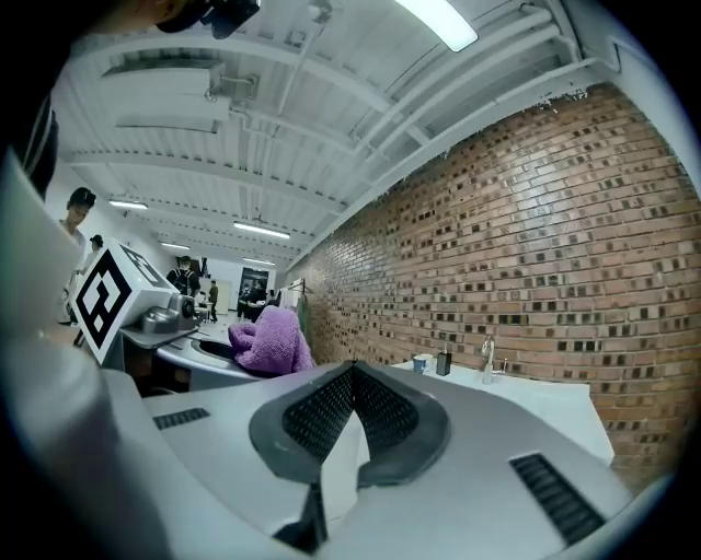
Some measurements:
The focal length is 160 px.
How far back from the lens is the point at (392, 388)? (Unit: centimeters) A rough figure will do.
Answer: The depth is 7 cm.
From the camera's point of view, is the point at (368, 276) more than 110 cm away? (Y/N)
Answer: Y
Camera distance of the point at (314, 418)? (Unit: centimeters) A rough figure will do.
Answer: Its depth is about 7 cm.
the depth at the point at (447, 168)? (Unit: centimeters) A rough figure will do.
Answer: 106 cm, roughly.
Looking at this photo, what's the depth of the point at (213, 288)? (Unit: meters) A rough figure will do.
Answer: 4.37 m.
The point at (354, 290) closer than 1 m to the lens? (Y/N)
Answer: N
